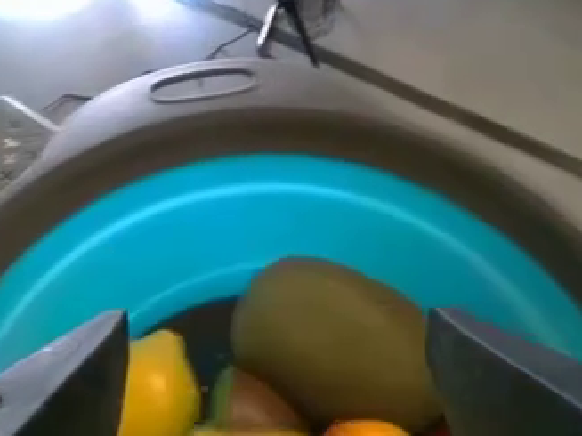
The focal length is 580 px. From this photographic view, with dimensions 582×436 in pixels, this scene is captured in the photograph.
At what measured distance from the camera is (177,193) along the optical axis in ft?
0.603

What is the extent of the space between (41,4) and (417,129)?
2.122m

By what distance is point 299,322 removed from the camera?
173 mm

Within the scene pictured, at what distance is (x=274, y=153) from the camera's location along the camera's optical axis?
0.187 meters

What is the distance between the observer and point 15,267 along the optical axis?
15.6 cm

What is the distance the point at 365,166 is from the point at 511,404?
11.3 cm

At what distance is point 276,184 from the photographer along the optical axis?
19.2 centimetres

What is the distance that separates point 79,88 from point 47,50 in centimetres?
22.3

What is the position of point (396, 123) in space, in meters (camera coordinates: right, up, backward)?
(0.032, 0.029, -0.183)

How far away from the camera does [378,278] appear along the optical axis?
0.625ft

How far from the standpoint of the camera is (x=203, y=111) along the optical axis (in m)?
0.176

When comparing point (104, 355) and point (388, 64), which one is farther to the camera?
point (388, 64)

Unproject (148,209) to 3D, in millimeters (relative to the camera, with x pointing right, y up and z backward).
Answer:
(-46, 3, -181)

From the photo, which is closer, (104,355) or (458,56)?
(104,355)

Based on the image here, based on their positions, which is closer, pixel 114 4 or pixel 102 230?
pixel 102 230

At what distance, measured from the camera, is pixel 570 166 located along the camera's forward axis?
5.446ft

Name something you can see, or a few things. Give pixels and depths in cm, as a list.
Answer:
- blue bowl (185, 248): 19.1 cm
- brown kiwi (339, 337): 16.8 cm

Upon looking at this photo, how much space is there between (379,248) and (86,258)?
0.093 meters
